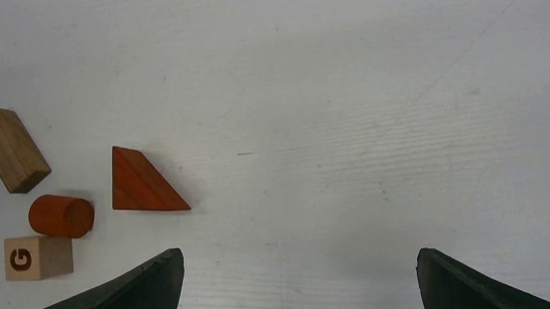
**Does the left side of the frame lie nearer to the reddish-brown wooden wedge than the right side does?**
Yes.

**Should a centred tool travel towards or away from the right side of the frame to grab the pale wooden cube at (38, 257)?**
Away from.

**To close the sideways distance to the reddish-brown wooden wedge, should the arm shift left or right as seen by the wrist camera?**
Left.

